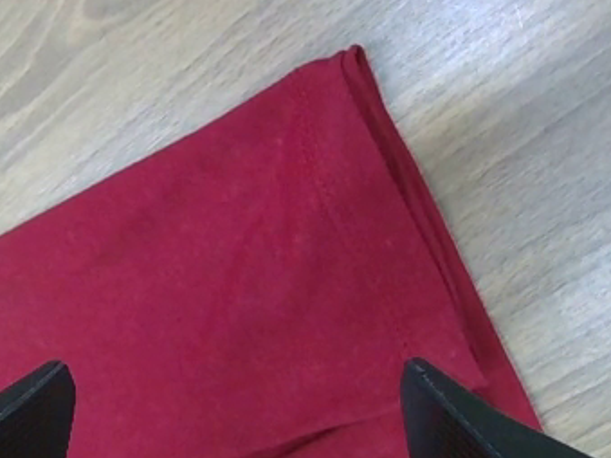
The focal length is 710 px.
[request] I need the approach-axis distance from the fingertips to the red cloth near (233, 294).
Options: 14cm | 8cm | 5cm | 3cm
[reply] 8cm
